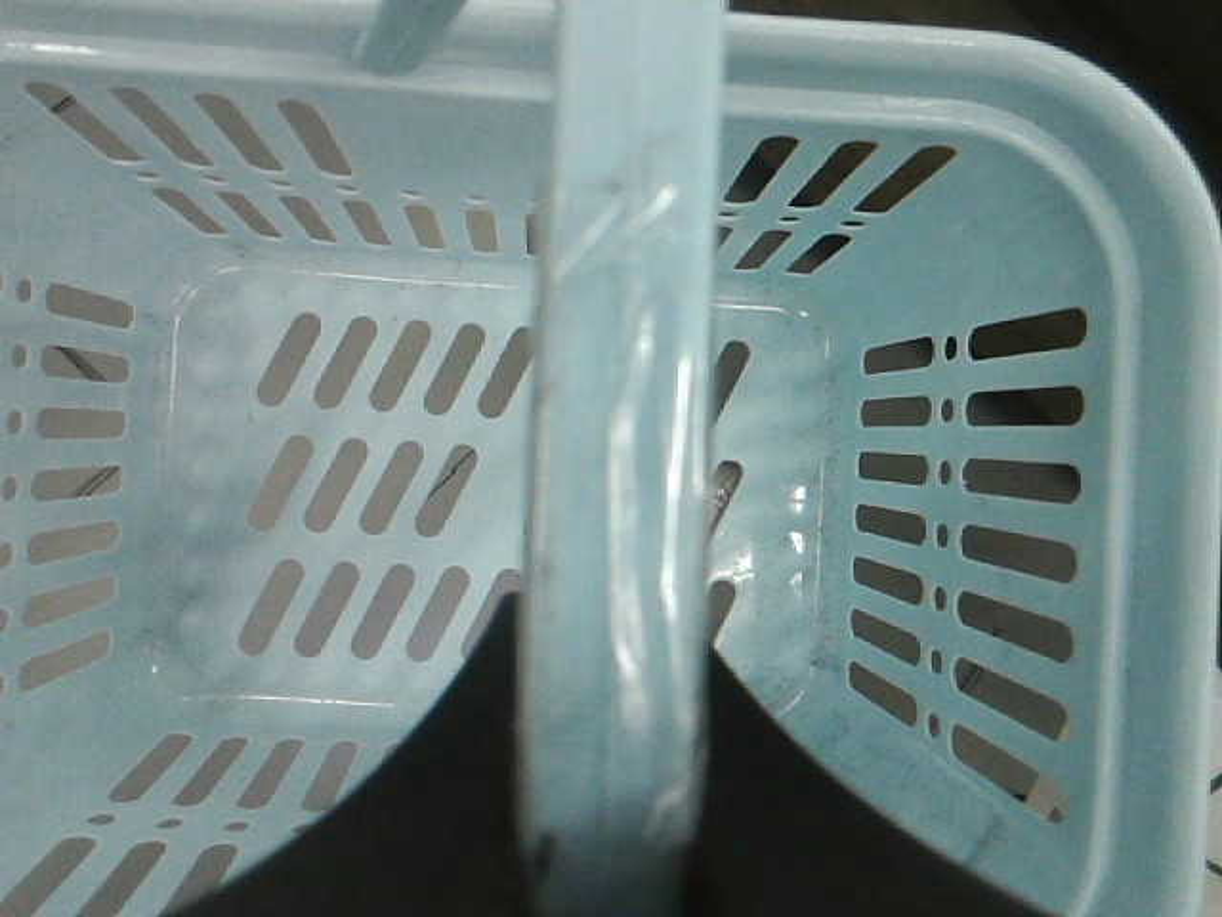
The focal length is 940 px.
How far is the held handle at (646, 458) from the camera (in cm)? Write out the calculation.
Actual size ≈ 1.5 cm
Opposite edges: (532, 455), (709, 460)
Size in the image = √((709 - 532)² + (460 - 455)²) = 177 px
Depth = focal length × actual size / size in the image = 940 × 1.5 / 177 = 8.0 cm
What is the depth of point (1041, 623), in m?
0.204
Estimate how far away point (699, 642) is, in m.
0.077
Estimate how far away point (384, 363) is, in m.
0.310
